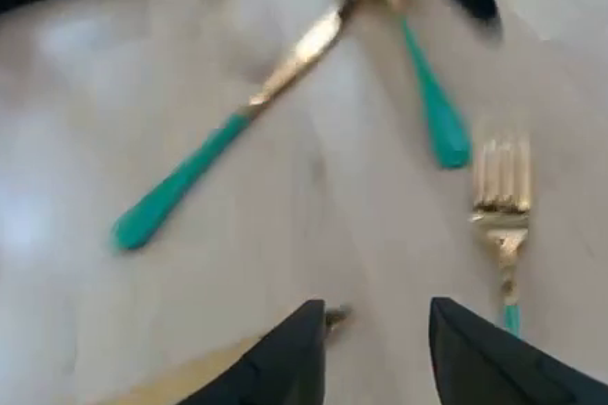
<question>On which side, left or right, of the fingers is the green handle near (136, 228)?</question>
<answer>Left</answer>
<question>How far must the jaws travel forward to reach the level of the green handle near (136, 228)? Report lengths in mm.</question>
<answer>128 mm</answer>
